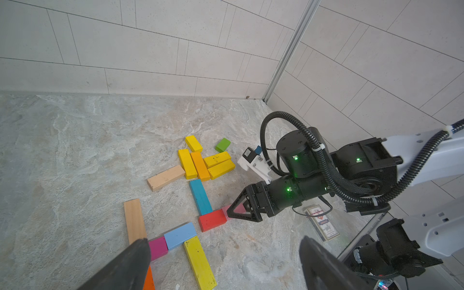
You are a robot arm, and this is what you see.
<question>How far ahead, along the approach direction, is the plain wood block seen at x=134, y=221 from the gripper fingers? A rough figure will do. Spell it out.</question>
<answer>Sixteen centimetres.</answer>
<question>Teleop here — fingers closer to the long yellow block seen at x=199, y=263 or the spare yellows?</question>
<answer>The long yellow block.</answer>
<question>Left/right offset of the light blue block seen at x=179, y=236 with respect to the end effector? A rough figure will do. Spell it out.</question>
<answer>Left: nine centimetres.</answer>
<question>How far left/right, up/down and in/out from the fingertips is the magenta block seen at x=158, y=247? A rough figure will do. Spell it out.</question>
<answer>Left: twelve centimetres, down: nineteen centimetres, forward: thirteen centimetres.</answer>
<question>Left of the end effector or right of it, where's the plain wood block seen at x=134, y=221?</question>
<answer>Left.</answer>
